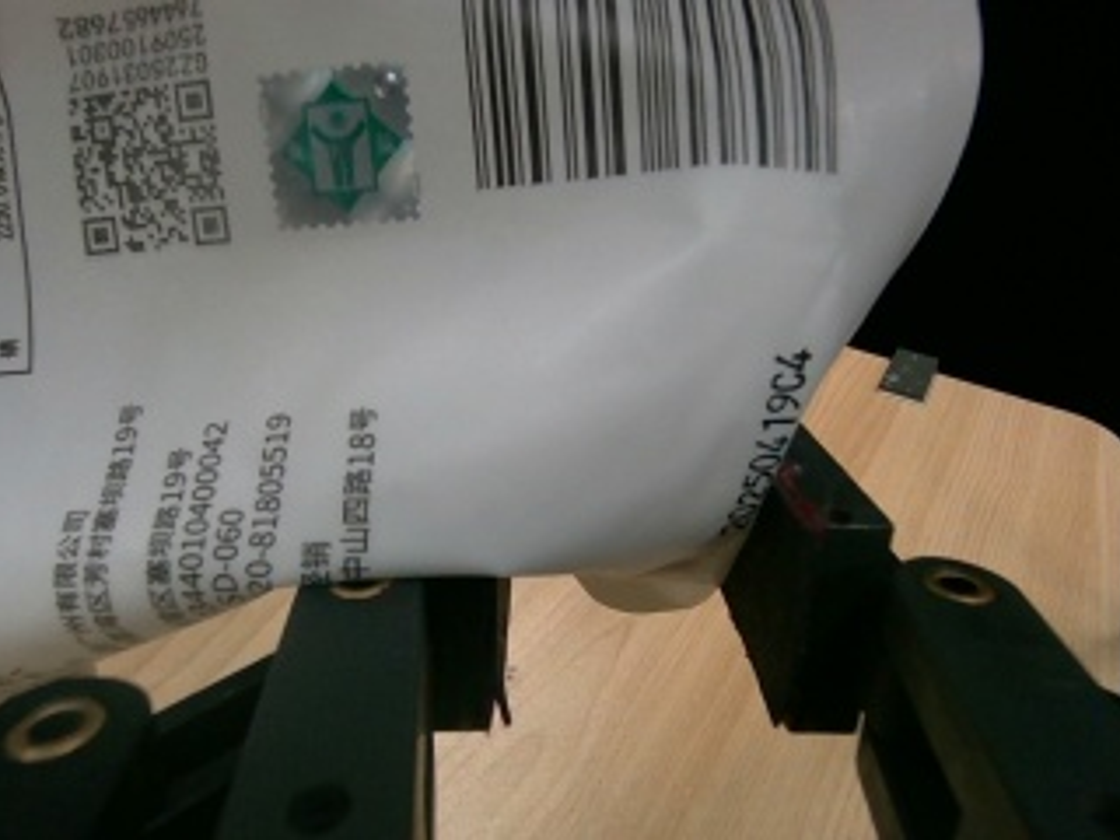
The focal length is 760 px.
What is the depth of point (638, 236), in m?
0.065
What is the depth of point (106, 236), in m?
0.069
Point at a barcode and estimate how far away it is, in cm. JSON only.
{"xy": [617, 85], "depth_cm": 6.4}
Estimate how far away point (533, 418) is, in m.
0.065
